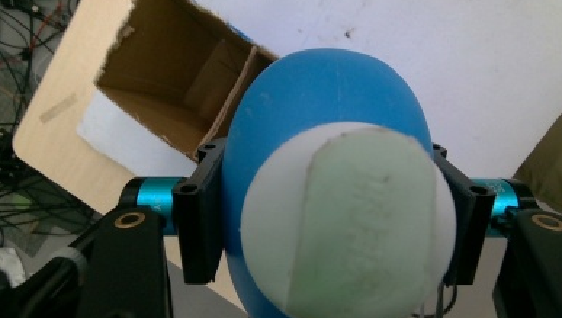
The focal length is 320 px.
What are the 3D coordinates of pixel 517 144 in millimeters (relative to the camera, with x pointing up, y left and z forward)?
(17, -280, 362)

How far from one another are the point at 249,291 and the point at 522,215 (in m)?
0.07

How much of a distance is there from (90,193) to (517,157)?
57.5 cm

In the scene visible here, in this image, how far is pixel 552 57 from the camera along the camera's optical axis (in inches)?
13.62

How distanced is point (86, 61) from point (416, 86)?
444 mm

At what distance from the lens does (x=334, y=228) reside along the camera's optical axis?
0.202 ft

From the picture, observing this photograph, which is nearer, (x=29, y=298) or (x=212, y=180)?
(x=29, y=298)

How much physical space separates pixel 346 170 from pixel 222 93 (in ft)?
1.18

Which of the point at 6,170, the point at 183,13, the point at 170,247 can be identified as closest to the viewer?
the point at 183,13

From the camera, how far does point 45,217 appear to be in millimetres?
1282

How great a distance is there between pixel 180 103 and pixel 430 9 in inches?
12.51

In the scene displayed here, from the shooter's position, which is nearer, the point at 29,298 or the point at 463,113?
the point at 29,298

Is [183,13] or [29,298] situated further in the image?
[183,13]

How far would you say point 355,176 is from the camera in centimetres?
6.1

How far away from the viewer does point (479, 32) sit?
35.4 centimetres

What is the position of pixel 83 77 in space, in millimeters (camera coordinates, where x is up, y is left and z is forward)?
(115, 279, 450)

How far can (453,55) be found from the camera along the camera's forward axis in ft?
1.18

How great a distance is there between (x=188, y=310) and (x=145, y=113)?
3.701 feet

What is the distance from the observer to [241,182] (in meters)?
0.09

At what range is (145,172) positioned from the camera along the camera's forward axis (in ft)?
1.42

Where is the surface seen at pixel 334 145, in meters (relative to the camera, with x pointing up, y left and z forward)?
(0.003, -0.011, 0.061)

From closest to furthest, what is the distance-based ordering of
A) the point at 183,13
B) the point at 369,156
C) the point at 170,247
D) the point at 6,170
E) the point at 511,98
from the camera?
the point at 369,156, the point at 183,13, the point at 511,98, the point at 170,247, the point at 6,170

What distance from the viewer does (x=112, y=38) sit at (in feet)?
1.43
